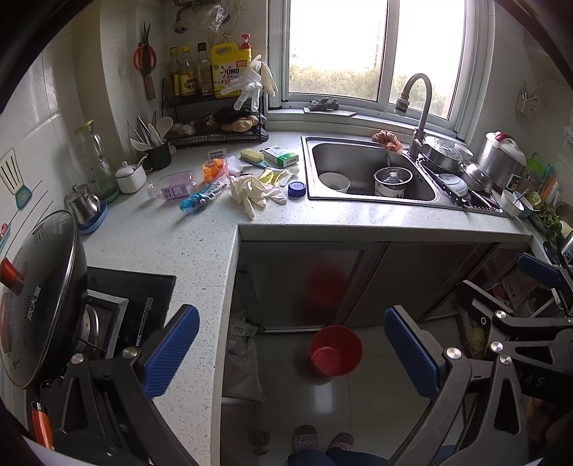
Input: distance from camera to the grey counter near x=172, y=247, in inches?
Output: approximately 15.9in
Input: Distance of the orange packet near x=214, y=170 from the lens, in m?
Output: approximately 0.512m
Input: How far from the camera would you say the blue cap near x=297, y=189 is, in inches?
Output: approximately 19.6in
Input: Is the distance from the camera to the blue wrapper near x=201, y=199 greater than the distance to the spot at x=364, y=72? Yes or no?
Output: no
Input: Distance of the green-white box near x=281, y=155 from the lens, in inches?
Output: approximately 23.7in
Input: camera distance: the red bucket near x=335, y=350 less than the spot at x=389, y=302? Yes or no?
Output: no
